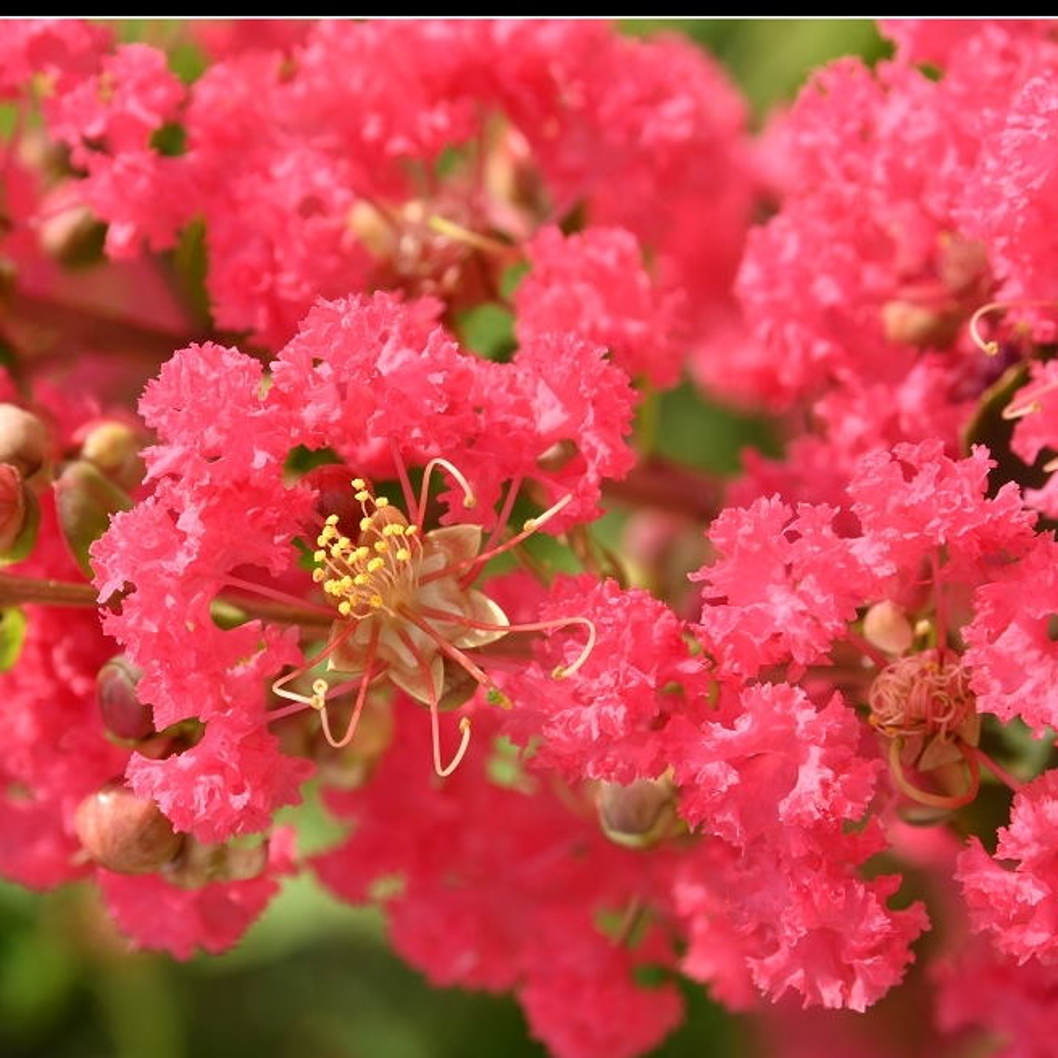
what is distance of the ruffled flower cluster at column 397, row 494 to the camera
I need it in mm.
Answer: 158 mm
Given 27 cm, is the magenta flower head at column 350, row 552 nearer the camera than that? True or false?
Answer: true
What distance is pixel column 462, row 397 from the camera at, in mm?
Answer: 153 mm
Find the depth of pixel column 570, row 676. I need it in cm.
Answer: 14.9 cm
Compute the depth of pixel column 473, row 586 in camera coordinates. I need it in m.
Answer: 0.156 m
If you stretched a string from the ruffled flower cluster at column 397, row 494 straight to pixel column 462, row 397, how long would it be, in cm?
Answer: 0.9 cm
